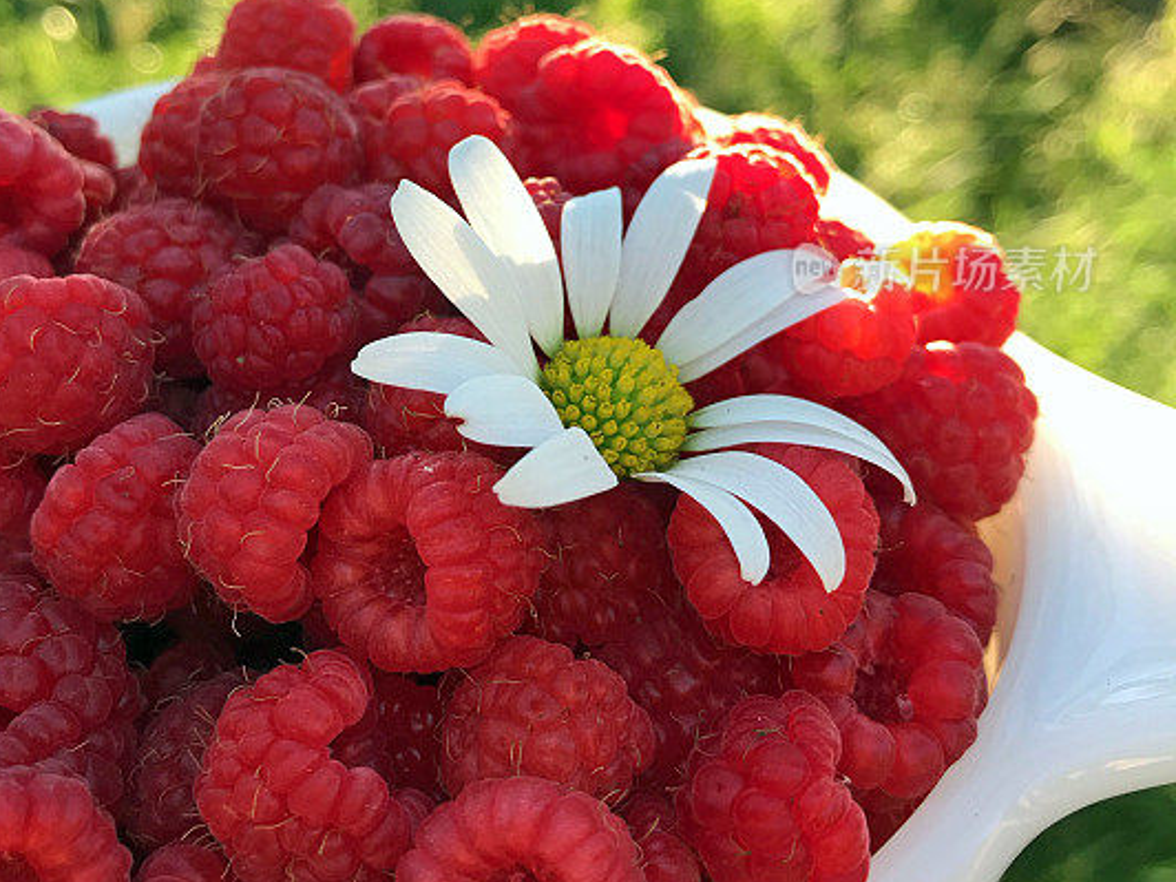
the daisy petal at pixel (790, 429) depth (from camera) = 0.152 m
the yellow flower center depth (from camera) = 0.153 m
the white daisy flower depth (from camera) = 0.156 m
